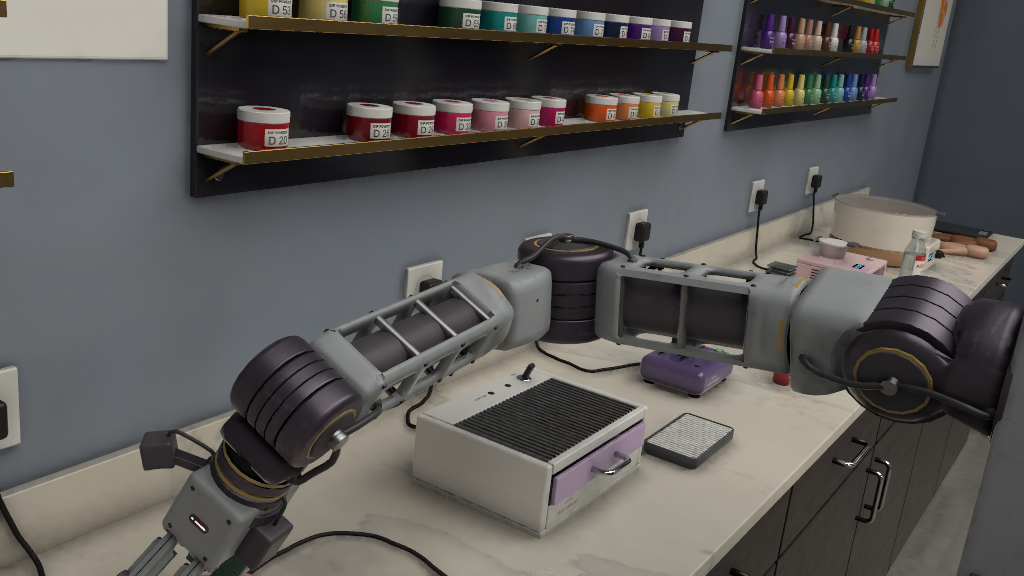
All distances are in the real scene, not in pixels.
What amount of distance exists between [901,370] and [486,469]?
0.527 metres

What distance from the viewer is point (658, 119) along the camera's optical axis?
1.832 m

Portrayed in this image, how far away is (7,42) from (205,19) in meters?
0.206

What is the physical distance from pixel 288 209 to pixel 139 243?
21.6 centimetres

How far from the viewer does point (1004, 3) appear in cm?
406.4

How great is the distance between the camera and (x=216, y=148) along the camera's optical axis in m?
1.065

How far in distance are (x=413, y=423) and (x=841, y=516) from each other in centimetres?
94.2

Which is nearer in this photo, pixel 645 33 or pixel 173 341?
pixel 173 341

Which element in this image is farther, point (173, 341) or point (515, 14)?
point (515, 14)

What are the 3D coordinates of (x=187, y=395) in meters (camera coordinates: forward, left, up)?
(1.163, 0.387, -0.128)

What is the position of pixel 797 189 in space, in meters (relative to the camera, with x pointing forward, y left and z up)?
(2.949, -0.864, 0.298)

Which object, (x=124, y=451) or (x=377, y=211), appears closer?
(x=124, y=451)

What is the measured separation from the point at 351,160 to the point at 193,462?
1.999 feet

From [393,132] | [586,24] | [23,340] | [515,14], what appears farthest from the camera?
[586,24]

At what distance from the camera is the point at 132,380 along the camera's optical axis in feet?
3.581

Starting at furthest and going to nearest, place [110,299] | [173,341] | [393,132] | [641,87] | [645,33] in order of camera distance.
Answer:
[641,87] > [645,33] > [393,132] > [173,341] > [110,299]

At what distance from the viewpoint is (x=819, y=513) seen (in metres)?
1.713

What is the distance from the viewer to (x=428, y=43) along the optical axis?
1353mm

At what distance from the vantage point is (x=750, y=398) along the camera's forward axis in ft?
5.461

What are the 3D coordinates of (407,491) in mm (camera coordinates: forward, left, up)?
(1235, 132, -258)

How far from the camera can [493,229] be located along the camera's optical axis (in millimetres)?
1623

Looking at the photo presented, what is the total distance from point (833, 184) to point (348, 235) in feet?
7.697

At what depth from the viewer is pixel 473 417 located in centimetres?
124.5
